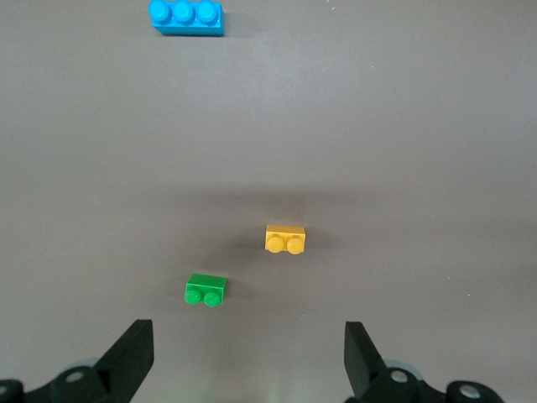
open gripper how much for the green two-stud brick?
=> 2.5in
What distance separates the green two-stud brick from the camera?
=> 21.1in
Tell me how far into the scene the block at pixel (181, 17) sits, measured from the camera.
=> 17.0in
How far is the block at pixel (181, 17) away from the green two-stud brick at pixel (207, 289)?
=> 15.9in
